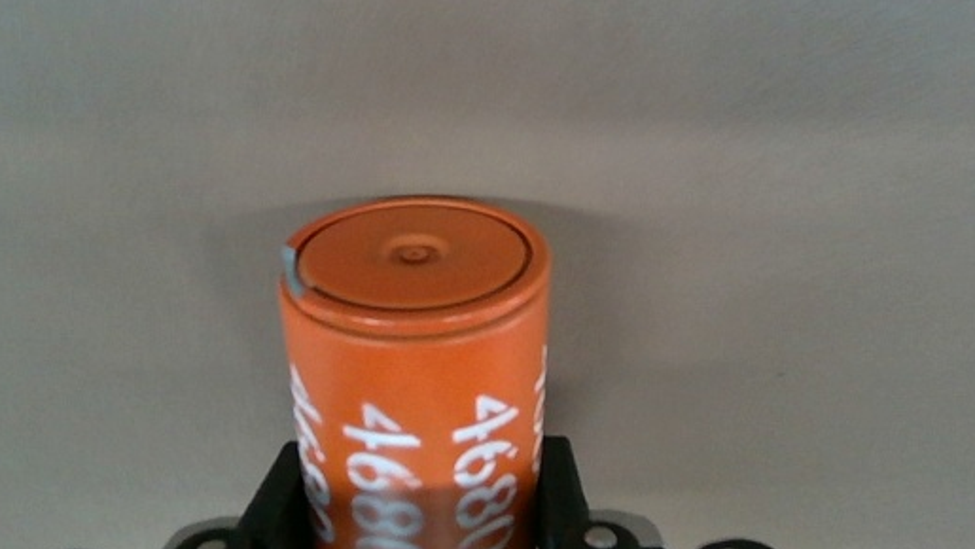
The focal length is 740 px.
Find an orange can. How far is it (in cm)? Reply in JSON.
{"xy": [411, 296], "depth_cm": 11.0}
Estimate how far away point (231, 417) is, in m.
0.16
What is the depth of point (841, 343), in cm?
15.7
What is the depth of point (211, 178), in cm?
14.0
